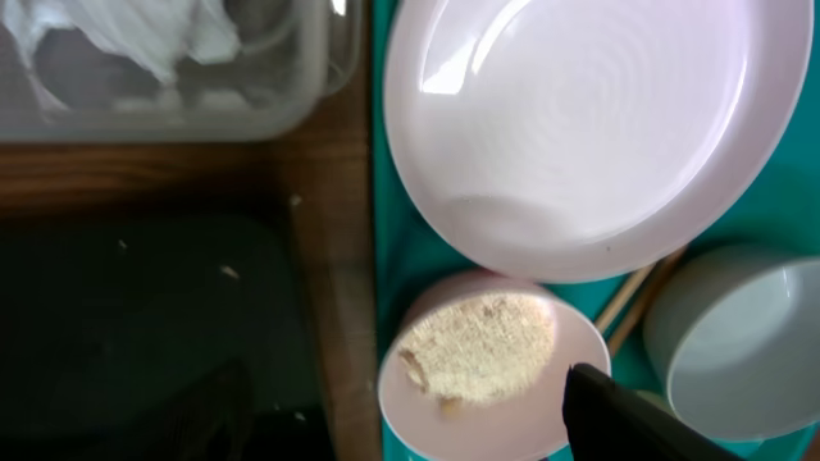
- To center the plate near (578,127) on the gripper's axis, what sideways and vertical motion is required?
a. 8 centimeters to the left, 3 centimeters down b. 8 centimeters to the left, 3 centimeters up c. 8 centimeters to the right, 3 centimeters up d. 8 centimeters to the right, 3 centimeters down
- c
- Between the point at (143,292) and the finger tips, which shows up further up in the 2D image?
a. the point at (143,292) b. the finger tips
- a
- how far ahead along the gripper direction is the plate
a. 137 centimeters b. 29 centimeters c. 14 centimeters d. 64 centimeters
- c
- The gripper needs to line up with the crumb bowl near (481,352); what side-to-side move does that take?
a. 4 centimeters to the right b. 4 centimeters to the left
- a
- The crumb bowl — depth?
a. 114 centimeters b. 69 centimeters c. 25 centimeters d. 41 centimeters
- c
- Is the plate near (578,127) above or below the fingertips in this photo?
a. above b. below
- a
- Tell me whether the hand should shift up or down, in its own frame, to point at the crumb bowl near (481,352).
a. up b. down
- b
